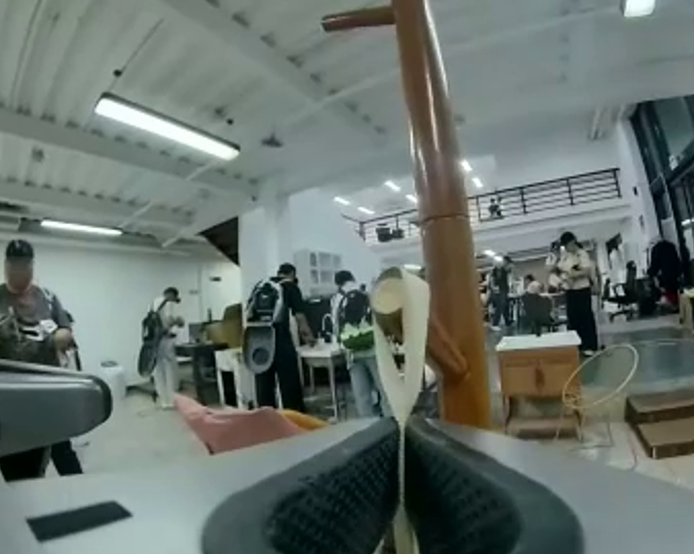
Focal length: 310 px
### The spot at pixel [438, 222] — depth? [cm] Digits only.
17.4

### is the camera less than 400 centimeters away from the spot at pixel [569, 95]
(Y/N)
Y

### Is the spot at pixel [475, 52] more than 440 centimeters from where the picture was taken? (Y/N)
N

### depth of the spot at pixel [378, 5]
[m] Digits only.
1.632

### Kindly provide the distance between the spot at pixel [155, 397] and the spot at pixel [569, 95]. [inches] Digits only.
284.5

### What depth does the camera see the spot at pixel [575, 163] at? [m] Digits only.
5.007

